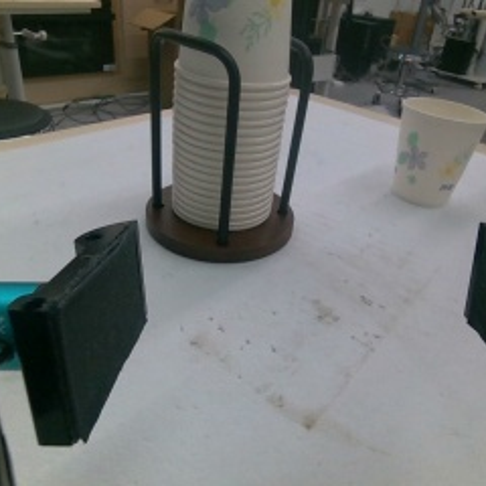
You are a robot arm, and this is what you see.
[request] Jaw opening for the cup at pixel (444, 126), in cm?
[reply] 6.0
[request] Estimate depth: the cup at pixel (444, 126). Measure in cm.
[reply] 35.2
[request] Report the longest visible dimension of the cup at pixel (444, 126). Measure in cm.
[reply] 9.6
